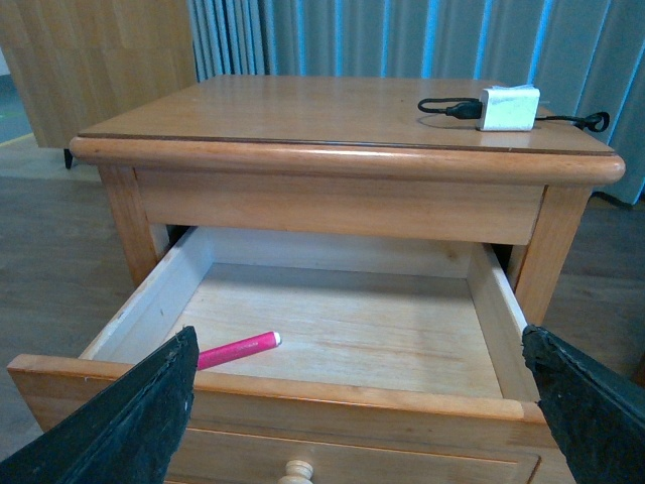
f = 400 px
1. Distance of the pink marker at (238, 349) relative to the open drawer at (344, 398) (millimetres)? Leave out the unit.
187
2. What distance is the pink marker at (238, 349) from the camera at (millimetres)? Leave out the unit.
392
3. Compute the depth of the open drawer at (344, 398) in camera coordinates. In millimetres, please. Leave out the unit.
231
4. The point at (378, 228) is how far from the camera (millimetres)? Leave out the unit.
373
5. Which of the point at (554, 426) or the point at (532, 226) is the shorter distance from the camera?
point at (554, 426)
